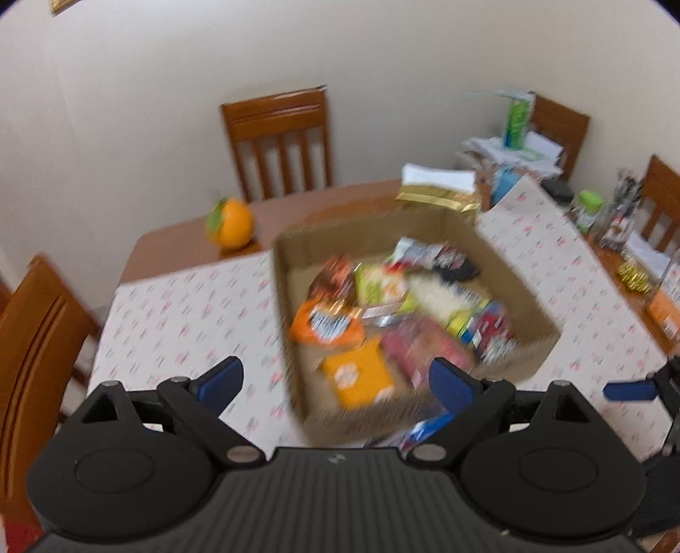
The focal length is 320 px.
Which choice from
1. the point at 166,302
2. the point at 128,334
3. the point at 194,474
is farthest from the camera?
the point at 166,302

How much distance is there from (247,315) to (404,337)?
0.201 metres

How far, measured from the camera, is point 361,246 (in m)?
0.431

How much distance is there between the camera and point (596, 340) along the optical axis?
1.009 ft

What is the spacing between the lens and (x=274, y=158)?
113.0 centimetres

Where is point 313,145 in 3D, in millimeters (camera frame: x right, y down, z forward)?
(-87, -538, 1134)

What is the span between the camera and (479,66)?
1028 mm

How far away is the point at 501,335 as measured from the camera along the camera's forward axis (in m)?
0.286

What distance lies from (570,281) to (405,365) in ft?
1.059

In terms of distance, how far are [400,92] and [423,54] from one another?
0.200m

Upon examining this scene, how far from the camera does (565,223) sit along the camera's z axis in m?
0.427

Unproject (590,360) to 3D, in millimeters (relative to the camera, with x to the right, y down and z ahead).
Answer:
(314, 92, 290)

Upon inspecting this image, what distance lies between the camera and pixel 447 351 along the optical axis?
290mm

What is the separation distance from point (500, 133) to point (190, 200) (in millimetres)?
1473

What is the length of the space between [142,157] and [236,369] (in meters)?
1.260

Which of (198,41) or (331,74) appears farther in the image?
(331,74)

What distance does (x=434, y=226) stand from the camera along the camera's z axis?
438 millimetres

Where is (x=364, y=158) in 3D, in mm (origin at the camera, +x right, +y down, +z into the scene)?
(120, -536, 1259)

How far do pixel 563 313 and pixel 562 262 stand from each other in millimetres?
121

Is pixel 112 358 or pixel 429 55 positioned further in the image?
pixel 429 55

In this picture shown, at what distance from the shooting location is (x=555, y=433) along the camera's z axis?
5.6 cm

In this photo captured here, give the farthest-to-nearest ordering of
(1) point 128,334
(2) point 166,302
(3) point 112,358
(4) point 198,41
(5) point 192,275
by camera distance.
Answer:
1. (4) point 198,41
2. (5) point 192,275
3. (2) point 166,302
4. (1) point 128,334
5. (3) point 112,358

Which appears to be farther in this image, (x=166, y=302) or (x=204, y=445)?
(x=166, y=302)
